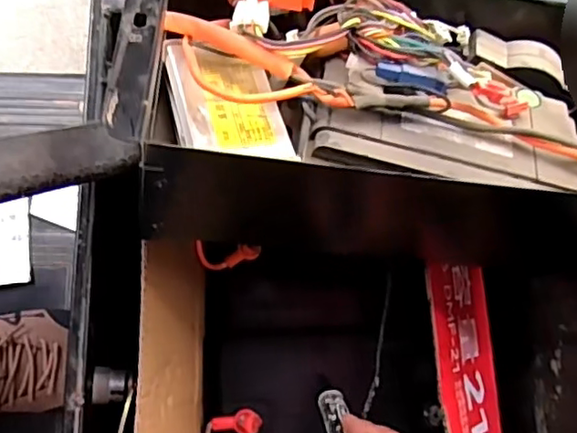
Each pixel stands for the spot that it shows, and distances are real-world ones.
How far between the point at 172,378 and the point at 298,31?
22.5 centimetres

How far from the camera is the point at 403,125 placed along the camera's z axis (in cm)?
32.3

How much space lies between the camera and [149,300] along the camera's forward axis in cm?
35.5

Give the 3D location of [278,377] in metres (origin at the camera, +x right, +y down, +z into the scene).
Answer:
(-0.008, 0.120, 0.465)

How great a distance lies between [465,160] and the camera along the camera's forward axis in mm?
321

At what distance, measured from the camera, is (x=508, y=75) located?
0.362 metres

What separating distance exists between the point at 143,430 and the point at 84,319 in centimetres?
7.1

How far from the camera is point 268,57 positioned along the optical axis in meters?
0.313

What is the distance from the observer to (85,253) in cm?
33.6

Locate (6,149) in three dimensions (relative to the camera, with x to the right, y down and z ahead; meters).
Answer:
(-0.130, -0.031, 0.278)

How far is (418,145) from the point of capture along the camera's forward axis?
32.0 cm

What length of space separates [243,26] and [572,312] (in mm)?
306

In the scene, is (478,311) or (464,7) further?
(478,311)

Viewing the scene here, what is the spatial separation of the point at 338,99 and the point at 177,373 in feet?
0.682

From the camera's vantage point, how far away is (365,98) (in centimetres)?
30.7

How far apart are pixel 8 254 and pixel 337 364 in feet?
1.227

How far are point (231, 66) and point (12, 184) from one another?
13.0 centimetres

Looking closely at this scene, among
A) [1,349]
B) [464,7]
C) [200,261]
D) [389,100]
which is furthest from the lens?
[1,349]

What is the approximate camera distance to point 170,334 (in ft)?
1.279

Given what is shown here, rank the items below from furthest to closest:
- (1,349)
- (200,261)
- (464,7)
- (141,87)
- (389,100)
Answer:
(1,349) → (200,261) → (464,7) → (389,100) → (141,87)

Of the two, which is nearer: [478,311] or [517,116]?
[517,116]

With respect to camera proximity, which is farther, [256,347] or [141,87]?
[256,347]

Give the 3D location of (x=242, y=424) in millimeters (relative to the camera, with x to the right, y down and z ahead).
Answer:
(-33, 147, 443)
